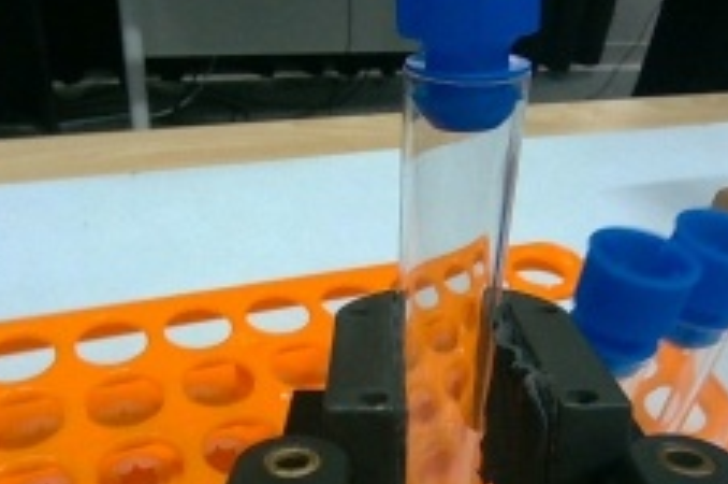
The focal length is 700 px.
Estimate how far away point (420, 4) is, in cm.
6.4
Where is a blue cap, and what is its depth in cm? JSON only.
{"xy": [639, 275], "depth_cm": 9.8}
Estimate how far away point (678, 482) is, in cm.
6.9
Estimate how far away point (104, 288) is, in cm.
27.9
